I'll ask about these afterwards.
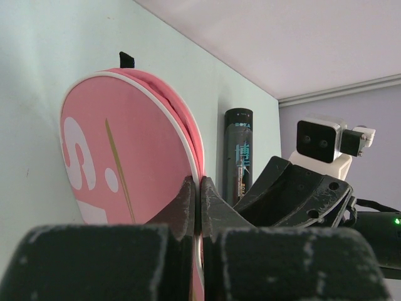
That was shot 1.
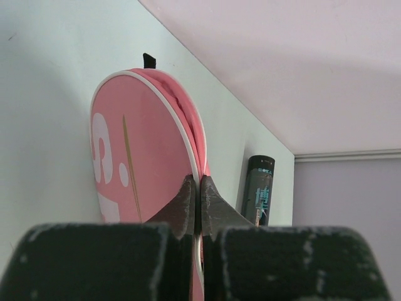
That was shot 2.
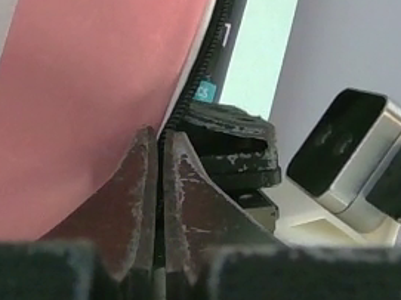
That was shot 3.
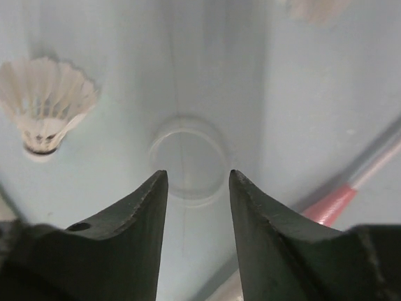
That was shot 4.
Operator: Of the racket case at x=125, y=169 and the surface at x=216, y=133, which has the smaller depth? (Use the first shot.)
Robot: the racket case at x=125, y=169
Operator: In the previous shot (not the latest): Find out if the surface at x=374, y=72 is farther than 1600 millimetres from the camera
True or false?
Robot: false
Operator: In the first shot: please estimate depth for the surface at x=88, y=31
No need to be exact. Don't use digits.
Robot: three hundred thirty-five millimetres
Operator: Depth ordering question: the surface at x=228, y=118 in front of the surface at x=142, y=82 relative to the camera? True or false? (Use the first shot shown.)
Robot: false
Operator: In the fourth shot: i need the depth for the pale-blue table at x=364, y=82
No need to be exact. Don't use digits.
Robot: one hundred seventy-one millimetres
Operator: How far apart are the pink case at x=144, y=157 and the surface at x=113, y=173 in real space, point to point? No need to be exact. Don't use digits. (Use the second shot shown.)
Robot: sixty-four millimetres
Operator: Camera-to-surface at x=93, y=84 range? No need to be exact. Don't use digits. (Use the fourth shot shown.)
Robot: two hundred nineteen millimetres
